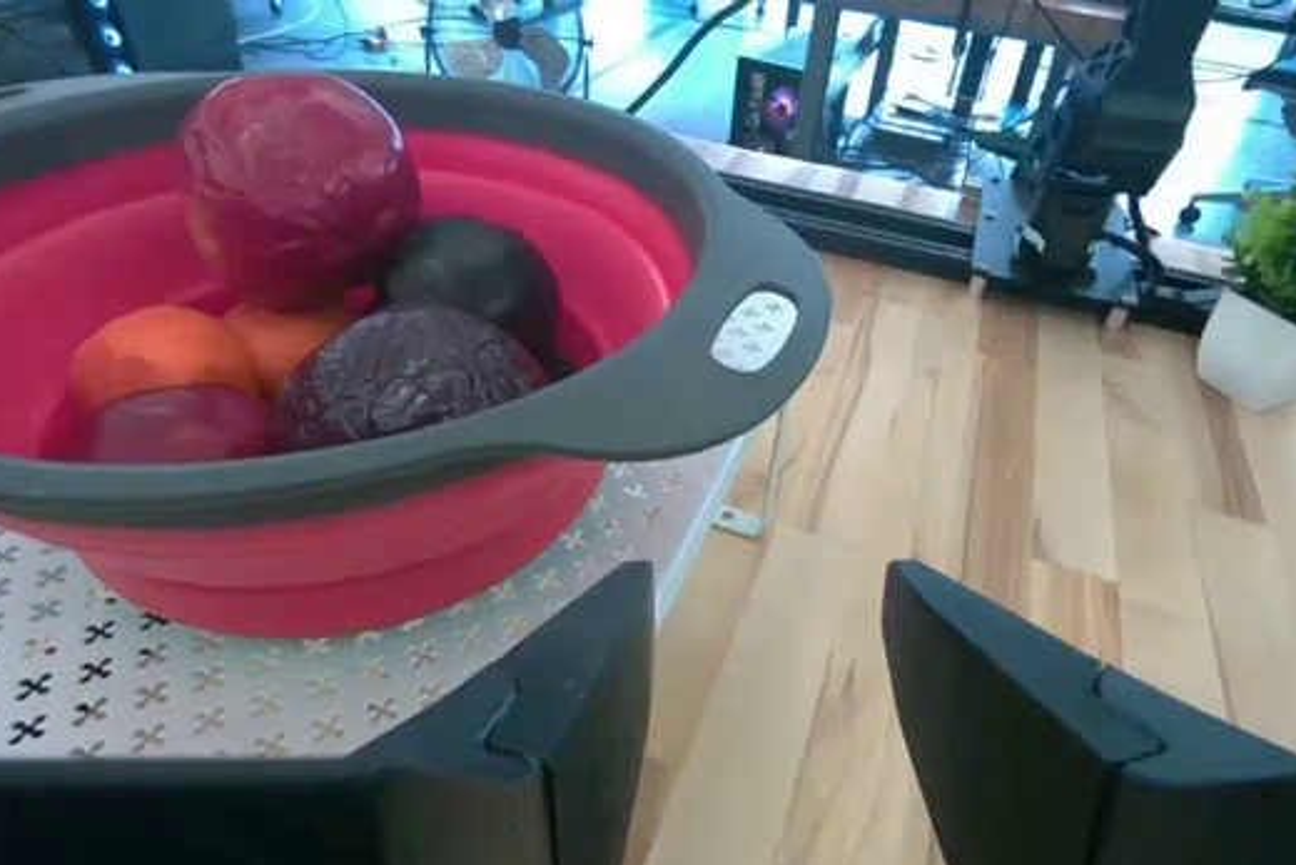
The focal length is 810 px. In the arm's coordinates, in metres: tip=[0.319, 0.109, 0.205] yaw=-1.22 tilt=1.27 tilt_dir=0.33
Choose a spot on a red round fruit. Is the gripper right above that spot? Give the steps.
Red round fruit: at (295, 153)
Spot straight below the gripper: below the image
Gap right in the image ≈ -0.113 m
Gap up in the image ≈ 0.124 m
Image right, in the arm's axes = (cos(yaw), sin(yaw)) = (cos(-1.22), sin(-1.22)) = (0.344, -0.939)
Image up, in the arm's axes = (-sin(yaw), cos(yaw)) = (0.939, 0.344)
Move = gap right × image right + gap up × image up = -0.113 × (0.344, -0.939) + 0.124 × (0.939, 0.344) = (0.078, 0.149) m
New position = tip + move = (0.319, 0.109) + (0.078, 0.149) = (0.397, 0.258) m
Distance to move = √(0.078² + 0.149²) = 0.168 m
Lined up (within 0.02 m)? 0.168 ≥ 0.02, so no
